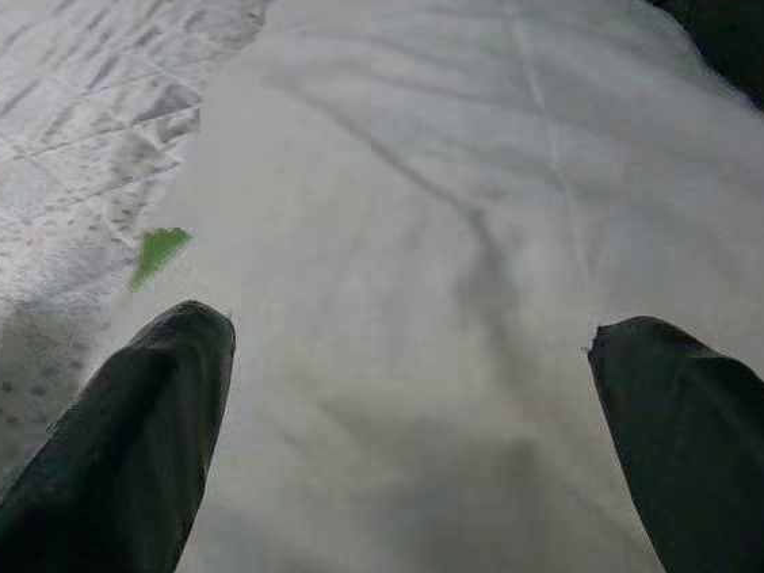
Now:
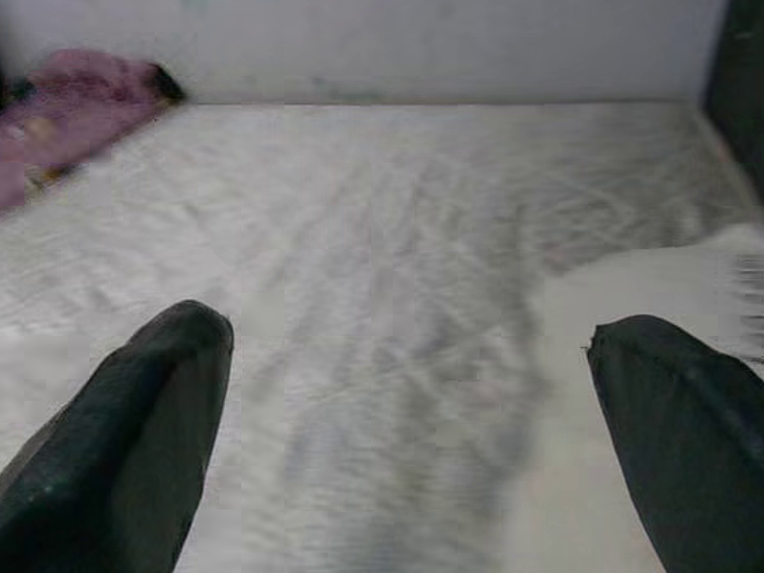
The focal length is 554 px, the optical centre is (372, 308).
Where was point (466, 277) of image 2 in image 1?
[202, 56]
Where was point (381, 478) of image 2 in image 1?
[86, 209]
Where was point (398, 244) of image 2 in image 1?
[130, 36]
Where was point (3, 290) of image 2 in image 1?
out of view
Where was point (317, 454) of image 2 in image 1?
[12, 200]
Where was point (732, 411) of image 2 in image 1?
on the gripper
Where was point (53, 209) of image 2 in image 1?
out of view
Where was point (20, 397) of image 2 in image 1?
out of view
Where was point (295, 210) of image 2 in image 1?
[5, 13]
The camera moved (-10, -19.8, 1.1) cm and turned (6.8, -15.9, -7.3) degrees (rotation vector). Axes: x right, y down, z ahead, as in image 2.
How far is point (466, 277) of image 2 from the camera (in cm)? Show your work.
Match in image 1: (202, 56)
Lens distortion: small
Corrected for the turn = (202, 56) rotated by (-6.8, 15.9, 7.3) degrees = (391, 131)
Parallax in y = 131 − 277 = -146 px
Pixels from centre = 131 − 308 = -177 px
Depth = (focal length × move down − pixels from centre × move ahead) / parallax = (554 × (-19.8) − (-177) × 1.1) / (-146) = (-10969.2 − (-194.7)) / (-146) = -10774.5 / (-146) = 73.8 cm
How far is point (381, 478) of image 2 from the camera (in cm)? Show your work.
Match in image 1: (86, 209)
Lens distortion: small
Corrected for the turn = (86, 209) rotated by (-6.8, 15.9, 7.3) degrees = (272, 259)
Parallax in y = 259 − 478 = -219 px
Pixels from centre = 259 − 308 = -49 px
Depth = (focal length × move down − pixels from centre × move ahead) / parallax = (554 × (-19.8) − (-49) × 1.1) / (-219) = (-10969.2 − (-53.9)) / (-219) = -10915.3 / (-219) = 49.8 cm
